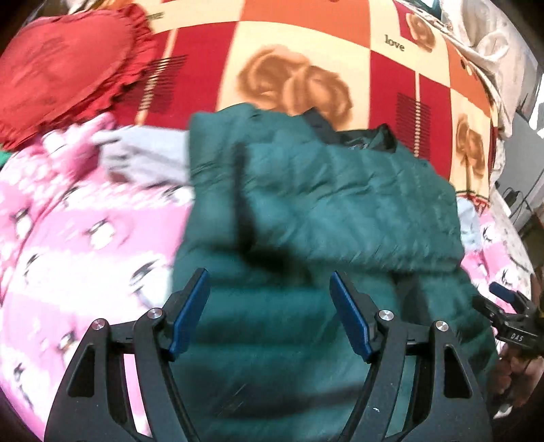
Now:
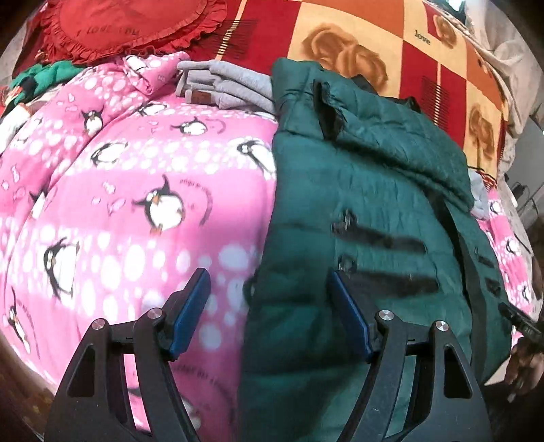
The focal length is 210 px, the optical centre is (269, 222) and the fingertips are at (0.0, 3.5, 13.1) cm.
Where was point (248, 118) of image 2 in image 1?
[158, 210]
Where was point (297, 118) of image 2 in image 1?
[205, 215]
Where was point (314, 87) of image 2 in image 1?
[236, 153]
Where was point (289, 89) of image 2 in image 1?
[201, 164]
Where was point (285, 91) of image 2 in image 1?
[196, 168]
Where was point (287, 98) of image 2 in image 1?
[197, 180]
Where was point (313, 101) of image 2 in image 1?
[232, 177]
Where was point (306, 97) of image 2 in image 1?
[223, 173]
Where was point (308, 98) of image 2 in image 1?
[225, 174]
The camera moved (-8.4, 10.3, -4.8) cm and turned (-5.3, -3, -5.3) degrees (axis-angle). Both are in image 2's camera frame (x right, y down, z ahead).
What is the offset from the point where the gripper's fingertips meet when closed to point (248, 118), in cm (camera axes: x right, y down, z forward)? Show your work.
In image 1: (158, 210)
Lens distortion: too large to triangulate
Depth by eye: about 27.7 cm
Right of the camera: about -3.1 cm
Down from the camera: about -15.1 cm
From the fingertips = (right, down, depth) - fingertips = (-3.1, -15.1, 27.7) - (0.0, 3.5, 13.1) = (-3.1, -18.6, 14.6) cm
Between the fingers? no
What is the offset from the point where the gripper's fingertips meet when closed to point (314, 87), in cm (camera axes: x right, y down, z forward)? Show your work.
In image 1: (236, 153)
Lens distortion: too large to triangulate
Depth by eye: about 25.1 cm
Right of the camera: about 6.5 cm
Down from the camera: about -19.4 cm
From the fingertips = (right, down, depth) - fingertips = (6.5, -19.4, 25.1) - (0.0, 3.5, 13.1) = (6.5, -22.9, 12.0) cm
Between the fingers? no
